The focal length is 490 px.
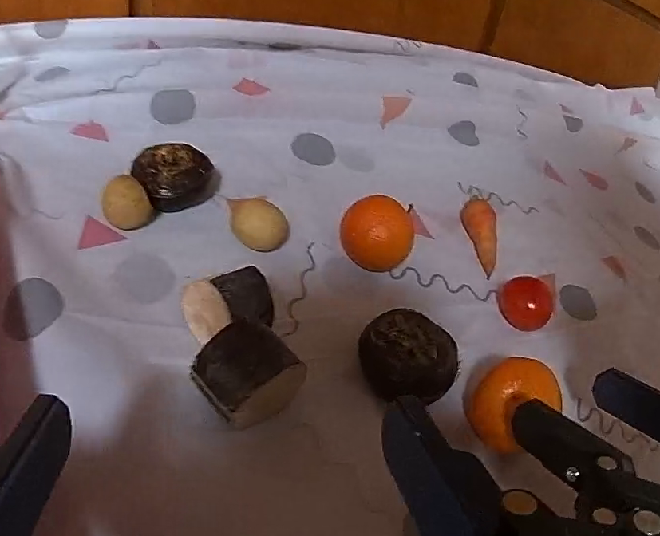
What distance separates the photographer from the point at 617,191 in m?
0.416

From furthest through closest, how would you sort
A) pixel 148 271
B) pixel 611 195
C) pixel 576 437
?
pixel 611 195 > pixel 148 271 > pixel 576 437

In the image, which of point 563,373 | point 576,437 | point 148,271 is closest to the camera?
point 576,437

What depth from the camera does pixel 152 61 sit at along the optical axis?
0.357 metres

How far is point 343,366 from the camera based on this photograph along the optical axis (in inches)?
8.18

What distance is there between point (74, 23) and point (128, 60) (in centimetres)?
6.3

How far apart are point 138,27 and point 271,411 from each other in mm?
356

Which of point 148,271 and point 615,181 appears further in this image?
point 615,181

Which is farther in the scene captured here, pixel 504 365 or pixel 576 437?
pixel 504 365

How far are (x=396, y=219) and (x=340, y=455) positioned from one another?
117mm

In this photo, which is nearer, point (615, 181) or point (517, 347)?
point (517, 347)

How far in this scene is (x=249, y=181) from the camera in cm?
28.6

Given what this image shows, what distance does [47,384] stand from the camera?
155 millimetres

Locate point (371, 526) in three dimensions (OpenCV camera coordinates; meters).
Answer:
(0.018, 0.091, 0.157)

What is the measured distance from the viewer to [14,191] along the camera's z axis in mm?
224

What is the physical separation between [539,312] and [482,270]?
0.049 metres

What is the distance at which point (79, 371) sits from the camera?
16.3 cm

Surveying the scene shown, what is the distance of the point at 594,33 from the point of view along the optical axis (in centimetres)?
52.9

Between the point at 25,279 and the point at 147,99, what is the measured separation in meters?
0.163

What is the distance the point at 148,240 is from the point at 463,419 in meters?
0.172

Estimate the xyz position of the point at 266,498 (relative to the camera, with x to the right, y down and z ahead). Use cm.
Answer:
(-1.9, 7.9, 15.5)

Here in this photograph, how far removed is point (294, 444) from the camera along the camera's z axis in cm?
17.5

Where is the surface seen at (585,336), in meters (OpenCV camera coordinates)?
(0.154, 0.039, 0.263)
